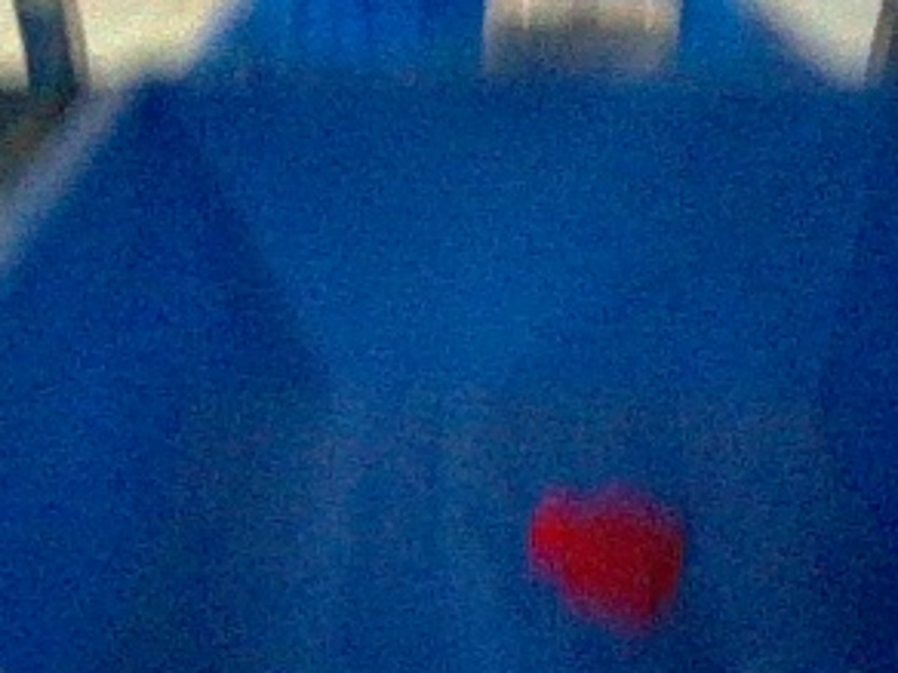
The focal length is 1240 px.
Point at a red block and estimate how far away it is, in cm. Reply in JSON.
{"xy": [607, 548], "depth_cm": 48.4}
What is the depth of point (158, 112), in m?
0.54
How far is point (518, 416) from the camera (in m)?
0.62
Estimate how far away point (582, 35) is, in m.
0.81
